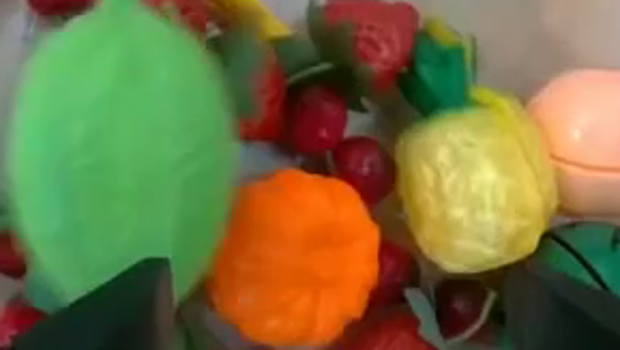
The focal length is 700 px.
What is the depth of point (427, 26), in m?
0.221
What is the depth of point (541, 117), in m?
0.228
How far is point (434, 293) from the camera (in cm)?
22.8
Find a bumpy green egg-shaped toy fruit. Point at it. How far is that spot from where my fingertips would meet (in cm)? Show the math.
Where the fingertips would meet: at (344, 290), depth ≈ 11.0 cm
Bumpy green egg-shaped toy fruit: at (125, 149), depth ≈ 13.9 cm
Ahead = object depth − fingertip depth = 13.9 − 11.0 = 2.9 cm
Right of the fingertips ≈ -4.1 cm
Down from the fingertips ≈ -2.3 cm
Distance = √(ahead² + right² + down²) = √(2.9² + (-4.1)² + (-2.3)²) = 5.5 cm
